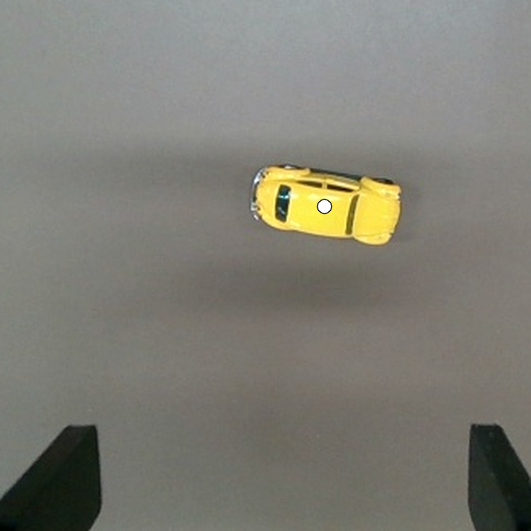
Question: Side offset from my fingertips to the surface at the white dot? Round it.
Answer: 1 cm right

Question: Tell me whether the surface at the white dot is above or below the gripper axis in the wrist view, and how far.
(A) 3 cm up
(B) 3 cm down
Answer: (A) 3 cm up

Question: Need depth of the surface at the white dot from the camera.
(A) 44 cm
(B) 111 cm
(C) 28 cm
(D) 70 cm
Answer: (A) 44 cm

